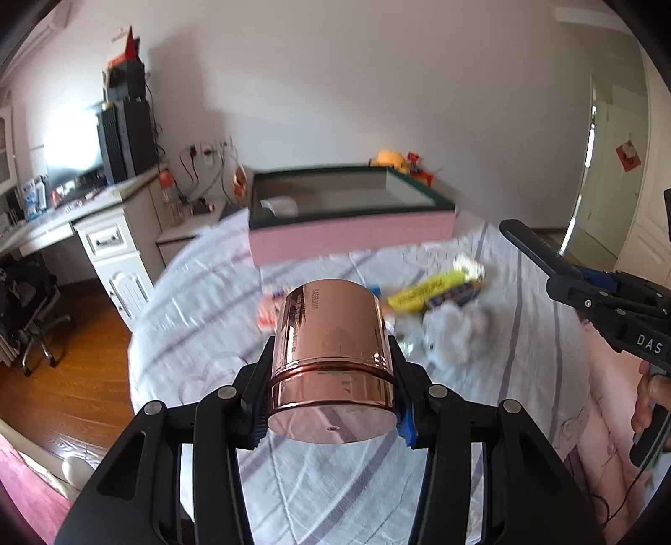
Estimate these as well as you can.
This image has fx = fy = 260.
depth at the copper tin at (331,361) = 7 cm
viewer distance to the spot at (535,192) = 170 cm
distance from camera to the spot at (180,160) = 109 cm
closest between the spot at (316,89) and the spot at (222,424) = the spot at (222,424)
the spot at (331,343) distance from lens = 8 cm
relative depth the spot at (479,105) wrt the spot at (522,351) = 103 cm
